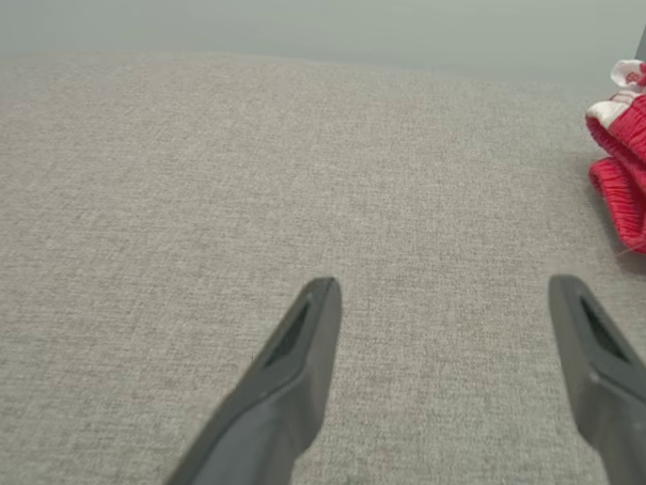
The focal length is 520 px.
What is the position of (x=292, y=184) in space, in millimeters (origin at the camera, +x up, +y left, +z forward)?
(27, 13, 260)

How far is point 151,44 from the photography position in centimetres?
72.0

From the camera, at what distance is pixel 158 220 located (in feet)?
0.803

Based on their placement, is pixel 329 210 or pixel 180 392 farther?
pixel 329 210

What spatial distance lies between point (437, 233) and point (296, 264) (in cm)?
6.1

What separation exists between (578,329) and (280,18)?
66.2 cm

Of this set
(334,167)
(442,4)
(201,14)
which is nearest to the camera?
(334,167)

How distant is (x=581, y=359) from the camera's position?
0.249ft

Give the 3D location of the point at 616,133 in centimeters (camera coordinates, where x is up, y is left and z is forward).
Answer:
(5.0, -13.1, 21.6)

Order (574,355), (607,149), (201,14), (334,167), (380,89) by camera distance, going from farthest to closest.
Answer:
(201,14), (380,89), (334,167), (607,149), (574,355)

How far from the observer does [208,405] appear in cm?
17.3

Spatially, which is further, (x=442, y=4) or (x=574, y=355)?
(x=442, y=4)

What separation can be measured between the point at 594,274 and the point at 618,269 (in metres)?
0.012

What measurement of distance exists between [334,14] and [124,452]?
0.598 meters

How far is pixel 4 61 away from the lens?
0.421m

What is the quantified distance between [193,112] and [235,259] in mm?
138

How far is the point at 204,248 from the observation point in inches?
8.97

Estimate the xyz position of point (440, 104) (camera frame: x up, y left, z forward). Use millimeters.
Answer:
(90, -75, 336)

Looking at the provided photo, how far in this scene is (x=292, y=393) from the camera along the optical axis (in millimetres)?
81

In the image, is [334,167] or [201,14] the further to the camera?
[201,14]

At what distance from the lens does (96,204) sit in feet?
0.844

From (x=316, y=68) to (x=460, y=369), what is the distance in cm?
28.2

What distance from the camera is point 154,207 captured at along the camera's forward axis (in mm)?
253
